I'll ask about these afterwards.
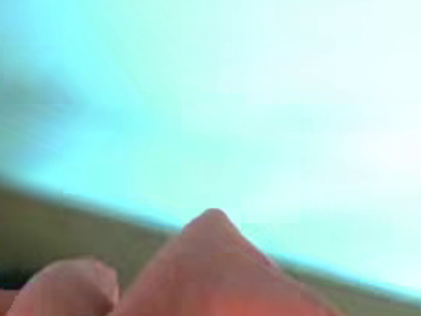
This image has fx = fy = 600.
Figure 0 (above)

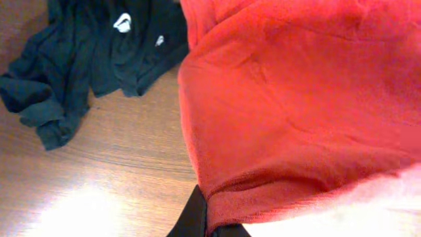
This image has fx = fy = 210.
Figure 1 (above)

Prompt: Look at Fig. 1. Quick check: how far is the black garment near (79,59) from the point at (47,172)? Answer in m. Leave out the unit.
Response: 0.209

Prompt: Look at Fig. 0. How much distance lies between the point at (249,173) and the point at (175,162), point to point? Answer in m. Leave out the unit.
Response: 0.056

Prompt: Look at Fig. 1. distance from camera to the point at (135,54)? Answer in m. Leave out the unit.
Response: 0.343

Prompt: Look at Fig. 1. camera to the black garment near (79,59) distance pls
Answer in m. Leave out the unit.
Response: 0.343

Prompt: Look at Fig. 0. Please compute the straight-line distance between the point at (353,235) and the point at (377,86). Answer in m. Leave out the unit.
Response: 0.154

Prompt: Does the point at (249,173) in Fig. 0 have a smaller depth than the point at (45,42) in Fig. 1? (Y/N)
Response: N

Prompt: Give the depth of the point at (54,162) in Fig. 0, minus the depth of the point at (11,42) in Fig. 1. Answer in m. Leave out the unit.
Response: 0.154

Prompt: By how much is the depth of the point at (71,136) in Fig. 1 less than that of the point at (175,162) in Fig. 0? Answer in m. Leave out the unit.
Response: 0.107

